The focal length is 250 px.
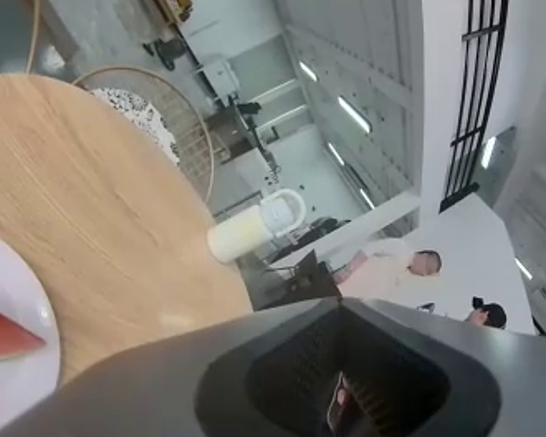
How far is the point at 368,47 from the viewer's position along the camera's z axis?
97.34 inches

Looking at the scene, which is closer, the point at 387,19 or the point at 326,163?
the point at 387,19

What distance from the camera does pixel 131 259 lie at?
322 millimetres

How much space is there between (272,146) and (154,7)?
3655mm

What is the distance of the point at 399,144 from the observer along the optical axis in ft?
10.043

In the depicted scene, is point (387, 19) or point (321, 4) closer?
point (387, 19)

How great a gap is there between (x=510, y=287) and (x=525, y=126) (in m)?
2.521

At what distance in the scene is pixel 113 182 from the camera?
34.7cm

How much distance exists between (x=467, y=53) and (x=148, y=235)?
2920mm

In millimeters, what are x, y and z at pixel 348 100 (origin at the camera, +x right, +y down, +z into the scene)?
(1247, -2059, 3880)

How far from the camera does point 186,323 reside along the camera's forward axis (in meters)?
0.354

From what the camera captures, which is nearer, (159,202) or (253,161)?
(159,202)

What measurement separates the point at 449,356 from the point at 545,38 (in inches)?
160.66

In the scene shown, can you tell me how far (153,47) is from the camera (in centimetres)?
327.1

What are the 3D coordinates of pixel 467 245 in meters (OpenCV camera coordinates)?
(2.743, 0.503, 2.930)

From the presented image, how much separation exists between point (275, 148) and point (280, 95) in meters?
1.228

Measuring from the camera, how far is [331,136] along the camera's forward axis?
5.068 m

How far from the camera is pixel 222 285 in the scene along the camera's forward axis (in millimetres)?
500

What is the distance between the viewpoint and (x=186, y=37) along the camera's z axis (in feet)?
15.007

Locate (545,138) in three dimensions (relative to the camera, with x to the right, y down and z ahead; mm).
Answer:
(4095, -1095, 2247)

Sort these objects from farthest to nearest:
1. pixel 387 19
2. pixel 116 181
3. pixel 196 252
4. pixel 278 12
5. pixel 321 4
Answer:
pixel 278 12, pixel 321 4, pixel 387 19, pixel 196 252, pixel 116 181

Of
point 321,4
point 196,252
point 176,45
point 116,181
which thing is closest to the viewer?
point 116,181

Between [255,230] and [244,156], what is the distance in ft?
13.242
